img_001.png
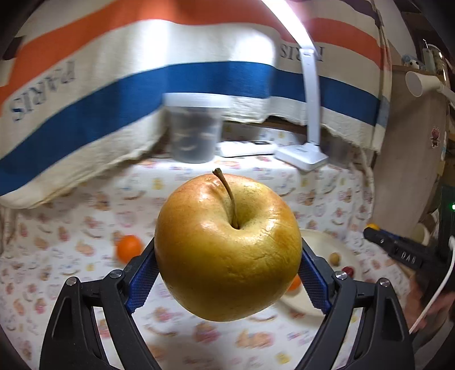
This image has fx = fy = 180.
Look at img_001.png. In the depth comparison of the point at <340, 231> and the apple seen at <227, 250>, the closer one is the apple seen at <227, 250>.
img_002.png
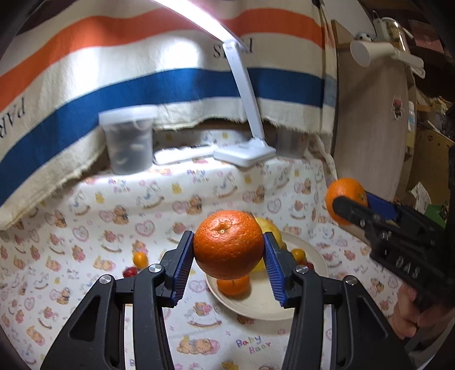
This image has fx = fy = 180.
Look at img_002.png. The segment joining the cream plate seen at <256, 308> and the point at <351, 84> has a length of 20.1 inches.
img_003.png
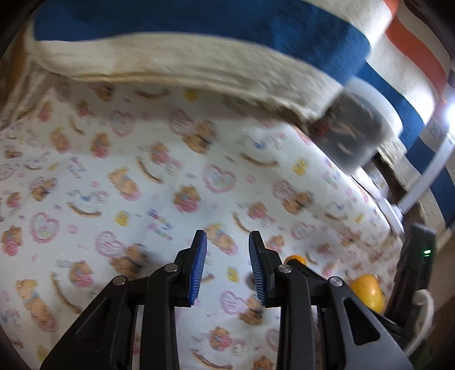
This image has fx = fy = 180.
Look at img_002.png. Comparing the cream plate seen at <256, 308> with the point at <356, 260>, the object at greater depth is the point at <356, 260>.
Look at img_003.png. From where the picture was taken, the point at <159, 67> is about 3.8 inches away.
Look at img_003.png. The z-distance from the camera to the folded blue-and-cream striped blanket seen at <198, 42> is 3.6 inches.
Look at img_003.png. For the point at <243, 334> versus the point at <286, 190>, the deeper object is the point at <286, 190>.
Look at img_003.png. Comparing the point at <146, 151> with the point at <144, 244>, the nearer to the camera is the point at <144, 244>.
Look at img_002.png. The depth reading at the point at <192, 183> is 11.2 inches.
